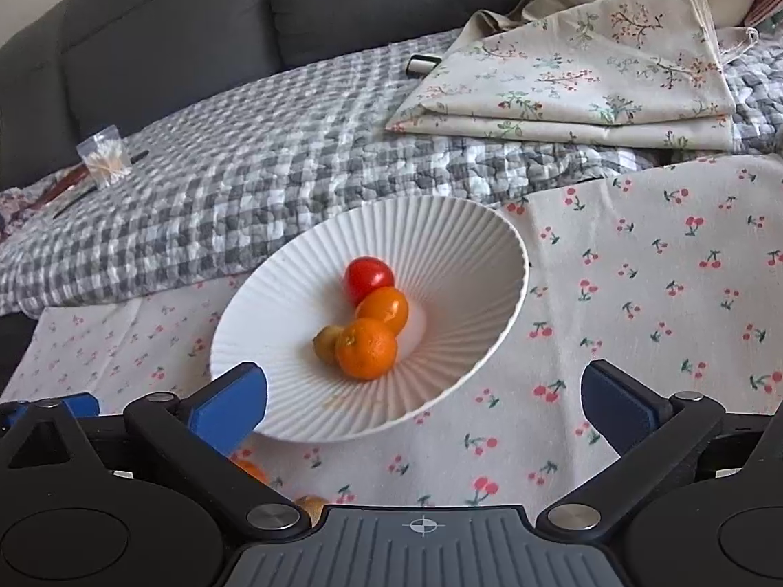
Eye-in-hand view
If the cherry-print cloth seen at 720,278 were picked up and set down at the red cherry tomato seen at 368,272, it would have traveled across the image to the left.
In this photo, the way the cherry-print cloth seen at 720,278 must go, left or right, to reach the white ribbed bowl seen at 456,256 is left.
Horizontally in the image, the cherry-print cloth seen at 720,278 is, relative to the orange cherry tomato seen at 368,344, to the right.
